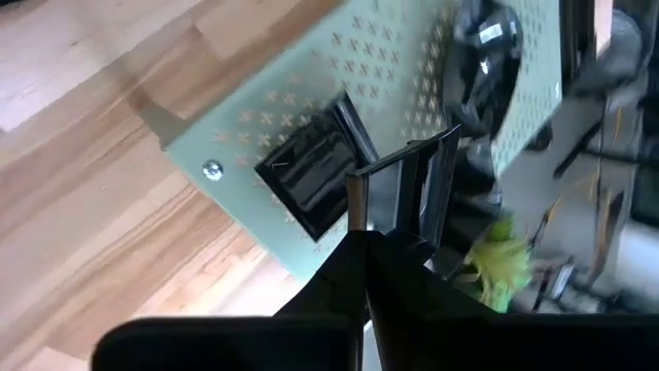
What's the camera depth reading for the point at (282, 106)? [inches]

Estimated at 6.8 inches.

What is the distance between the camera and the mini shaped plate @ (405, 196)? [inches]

The depth is 5.0 inches.

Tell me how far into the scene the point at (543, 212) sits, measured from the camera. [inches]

That's 115.1 inches.

